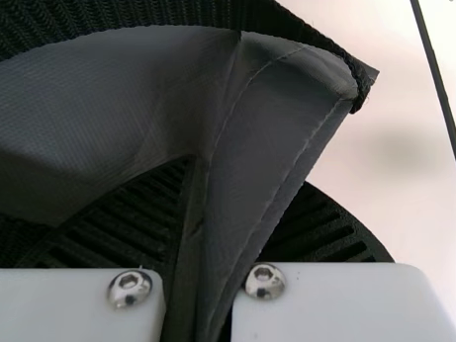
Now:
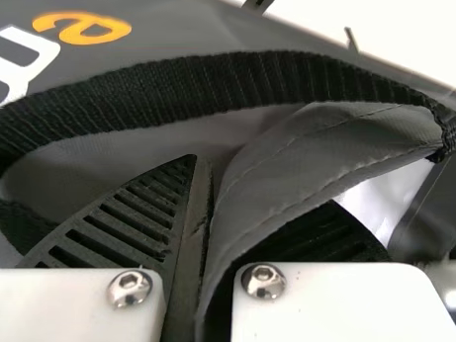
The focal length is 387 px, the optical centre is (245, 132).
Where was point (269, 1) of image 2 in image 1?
out of view
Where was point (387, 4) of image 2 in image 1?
out of view
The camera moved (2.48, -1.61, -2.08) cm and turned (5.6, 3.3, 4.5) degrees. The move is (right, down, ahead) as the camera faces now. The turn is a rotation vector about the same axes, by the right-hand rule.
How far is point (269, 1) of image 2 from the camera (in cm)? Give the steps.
Same point in image 1: out of view, so can't triangulate
Depth ≈ 50.6 cm
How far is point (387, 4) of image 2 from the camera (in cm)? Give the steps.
Same point in image 1: out of view, so can't triangulate
Depth ≈ 59.2 cm
